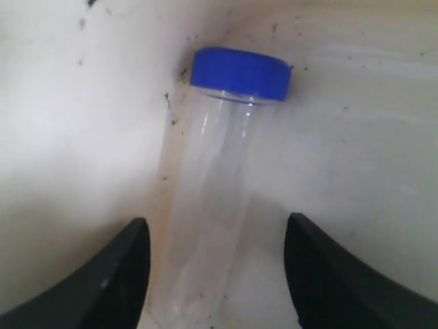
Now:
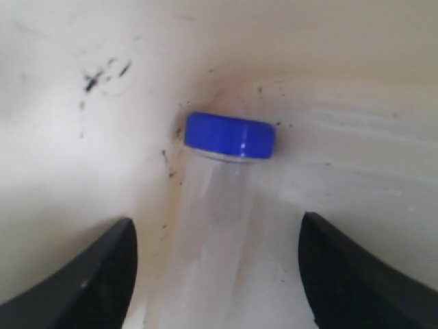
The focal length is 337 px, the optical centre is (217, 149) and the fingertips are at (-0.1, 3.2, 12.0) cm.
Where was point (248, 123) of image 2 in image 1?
[262, 58]
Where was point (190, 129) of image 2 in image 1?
[198, 66]
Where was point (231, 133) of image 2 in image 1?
[243, 69]
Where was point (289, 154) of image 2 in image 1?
[303, 100]
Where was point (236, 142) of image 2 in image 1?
[248, 79]
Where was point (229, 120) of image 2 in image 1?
[242, 54]
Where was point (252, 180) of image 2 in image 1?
[261, 127]
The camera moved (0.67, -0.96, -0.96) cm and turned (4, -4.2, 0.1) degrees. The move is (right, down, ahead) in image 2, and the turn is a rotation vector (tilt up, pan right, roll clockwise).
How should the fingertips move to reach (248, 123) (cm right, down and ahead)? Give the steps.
In image 1: (262, 58)
Lens distortion: small
With the camera's turn undone = (262, 58) rotated by (-4, 4.2, -0.1) degrees = (286, 82)
Disparity in y = 82 - 123 = -41 px
Pixels from centre = 82 - 149 = -67 px
Depth = (focal length * move down - pixels from centre * move ahead) / disparity = (337 * (-0.96) - (-67) * (-0.96)) / (-41) = (-323.52 - 64.32) / (-41) = -387.84 / (-41) = 9.5 cm
Right of the camera = (x - centre x) * depth / focal length = (248 - 217) * 9.5 / 337 = 0.9 cm
Down from the camera = (y - centre y) * depth / focal length = (123 - 149) * 9.5 / 337 = -0.7 cm
Offset = (right, down, depth) - fingertips = (0.9, -0.7, 9.5) - (-0.1, 3.2, 12.0) = (1.0, -3.9, -2.5) cm
Would the fingertips close on that exact spot? no
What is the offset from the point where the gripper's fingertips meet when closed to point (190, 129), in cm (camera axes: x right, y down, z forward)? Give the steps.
In image 1: (198, 66)
Lens distortion: small
With the camera's turn undone = (198, 66) rotated by (-4, 4.2, -0.1) degrees = (223, 91)
Disparity in y = 91 - 129 = -38 px
Pixels from centre = 91 - 149 = -58 px
Depth = (focal length * move down - pixels from centre * move ahead) / disparity = (337 * (-0.96) - (-58) * (-0.96)) / (-38) = (-323.52 - 55.68) / (-38) = -379.2 / (-38) = 10.0 cm
Right of the camera = (x - centre x) * depth / focal length = (190 - 217) * 10.0 / 337 = -0.8 cm
Down from the camera = (y - centre y) * depth / focal length = (129 - 149) * 10.0 / 337 = -0.6 cm
Offset = (right, down, depth) - fingertips = (-0.8, -0.6, 10.0) - (-0.1, 3.2, 12.0) = (-0.7, -3.8, -2.0) cm
Would the fingertips close on that exact spot? no
